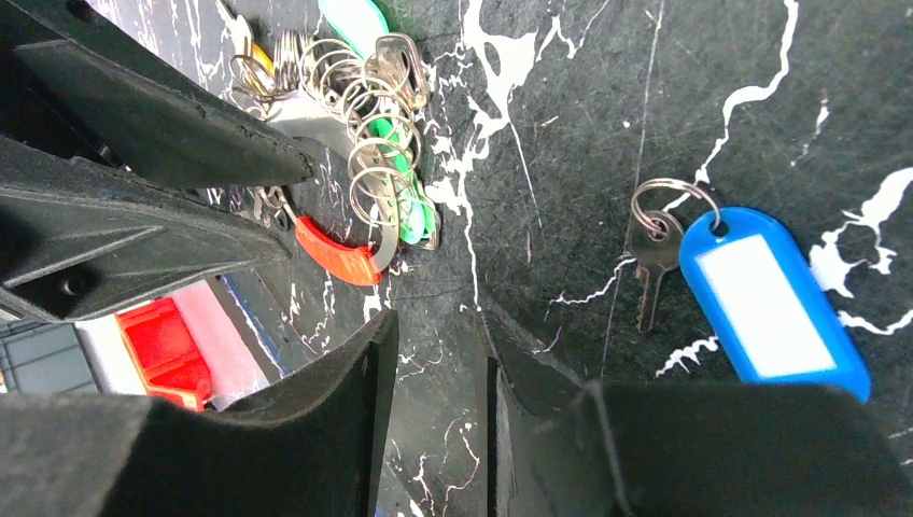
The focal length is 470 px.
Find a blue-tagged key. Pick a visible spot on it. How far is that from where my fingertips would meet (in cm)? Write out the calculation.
Where the fingertips would meet: pixel (432, 318), depth ≈ 14.9 cm
Blue-tagged key: pixel (784, 339), depth ≈ 9.3 cm
Ahead = object depth - fingertip depth = 9.3 - 14.9 = -5.6 cm
Right of the fingertips ≈ 7.4 cm
Down from the fingertips ≈ -0.2 cm
Distance = √(ahead² + right² + down²) = √((-5.6)² + 7.4² + (-0.2)²) = 9.3 cm
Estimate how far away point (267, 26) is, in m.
0.22
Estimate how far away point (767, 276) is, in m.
0.09
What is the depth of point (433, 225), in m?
0.17
